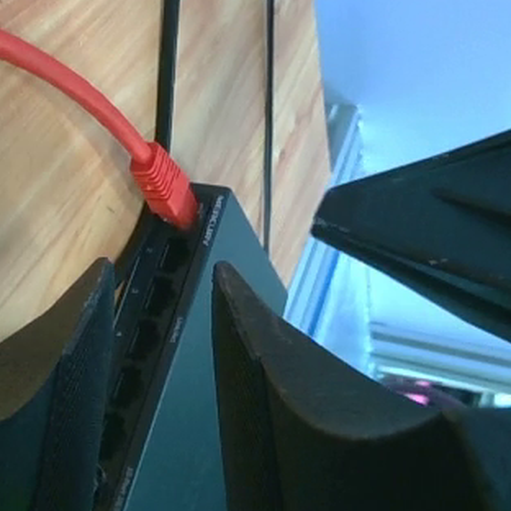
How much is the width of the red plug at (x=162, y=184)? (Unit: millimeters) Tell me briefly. Maybe 15 millimeters.
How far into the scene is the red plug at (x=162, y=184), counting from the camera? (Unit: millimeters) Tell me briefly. 187 millimeters, roughly.
